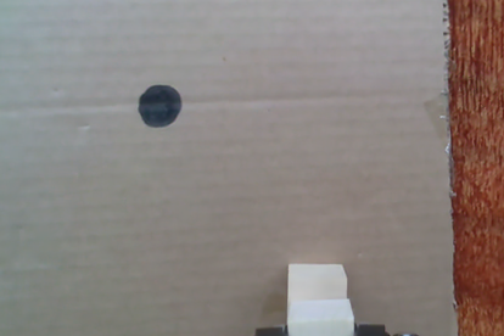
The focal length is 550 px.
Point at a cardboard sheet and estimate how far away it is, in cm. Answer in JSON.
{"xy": [124, 228], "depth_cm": 28.9}
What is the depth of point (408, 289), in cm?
31.2
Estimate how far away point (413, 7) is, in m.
0.299
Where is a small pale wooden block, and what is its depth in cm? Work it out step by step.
Location: (317, 280)
Edge pixels: (289, 284), (346, 284)
Apparent span = 346 - 289 = 57 px
Actual span ≈ 2.9 cm
Distance = focal length * actual span / apparent span = 550 * 2.9 / 57 = 28.0 cm
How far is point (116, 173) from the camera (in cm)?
28.6
